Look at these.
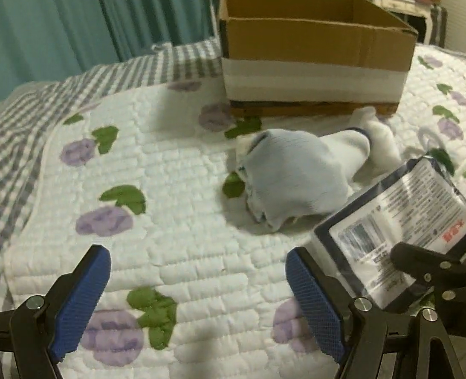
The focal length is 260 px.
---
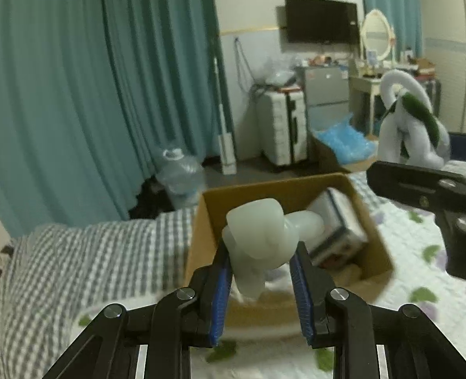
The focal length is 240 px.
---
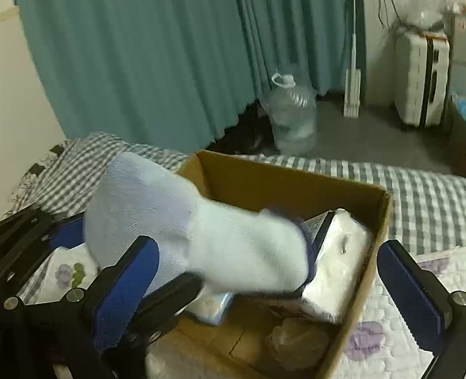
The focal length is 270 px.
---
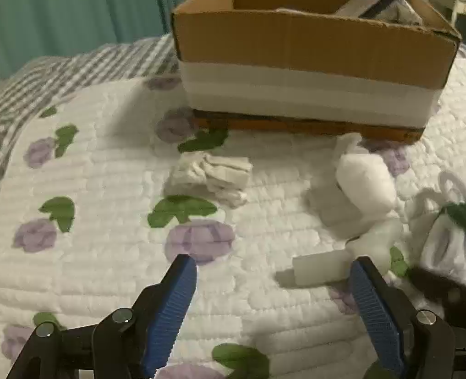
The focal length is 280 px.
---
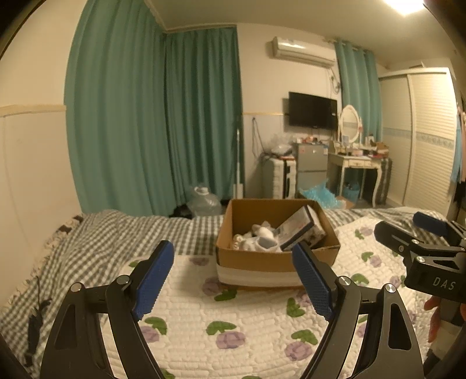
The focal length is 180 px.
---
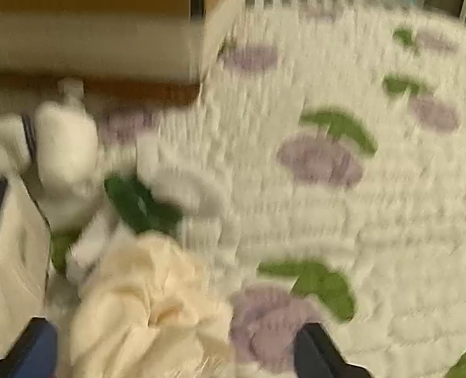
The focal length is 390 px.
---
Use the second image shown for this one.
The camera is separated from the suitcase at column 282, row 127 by 1.718 metres.
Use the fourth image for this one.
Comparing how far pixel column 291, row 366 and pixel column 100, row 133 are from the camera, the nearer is pixel column 291, row 366.
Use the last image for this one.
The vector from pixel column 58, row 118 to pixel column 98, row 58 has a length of 0.050 metres.
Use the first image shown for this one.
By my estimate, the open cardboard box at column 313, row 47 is 0.212 metres from the camera.
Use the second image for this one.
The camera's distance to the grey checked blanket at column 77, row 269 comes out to 0.392 metres.
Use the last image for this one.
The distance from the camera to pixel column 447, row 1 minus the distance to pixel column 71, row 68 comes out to 1.453 metres.
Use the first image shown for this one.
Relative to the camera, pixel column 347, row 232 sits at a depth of 0.162 metres.
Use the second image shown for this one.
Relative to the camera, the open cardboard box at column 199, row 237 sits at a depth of 0.296 metres.
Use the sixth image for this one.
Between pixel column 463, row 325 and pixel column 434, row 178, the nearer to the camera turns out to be pixel column 463, row 325.
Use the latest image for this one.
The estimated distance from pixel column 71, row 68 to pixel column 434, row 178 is 0.235 metres.
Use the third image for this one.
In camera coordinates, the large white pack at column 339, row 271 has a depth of 0.180 metres.
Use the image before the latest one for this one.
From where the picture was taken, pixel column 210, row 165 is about 2.215 metres away.
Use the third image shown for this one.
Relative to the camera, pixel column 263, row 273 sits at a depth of 0.122 metres.
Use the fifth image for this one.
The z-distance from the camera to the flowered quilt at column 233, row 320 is 0.263 metres.
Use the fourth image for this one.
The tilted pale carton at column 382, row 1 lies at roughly 0.182 metres from the camera.
